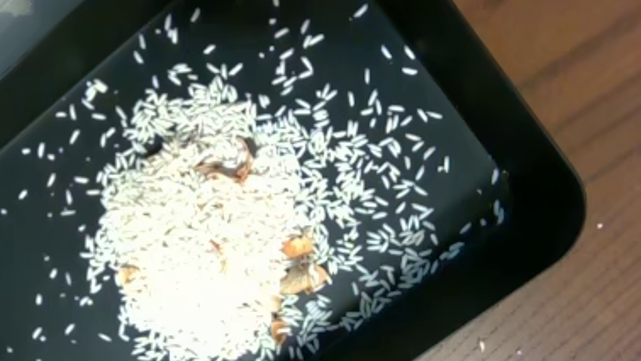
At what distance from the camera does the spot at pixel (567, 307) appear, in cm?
26.1 centimetres from the camera.
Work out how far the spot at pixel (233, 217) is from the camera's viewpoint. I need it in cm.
Looks like 24.1 centimetres.
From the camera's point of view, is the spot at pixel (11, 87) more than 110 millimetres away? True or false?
True.
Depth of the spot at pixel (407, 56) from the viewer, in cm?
Estimated at 24.3 centimetres.
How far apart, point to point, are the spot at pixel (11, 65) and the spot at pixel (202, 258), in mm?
That's roughly 112 millimetres.
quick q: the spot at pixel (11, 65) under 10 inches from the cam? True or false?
True.
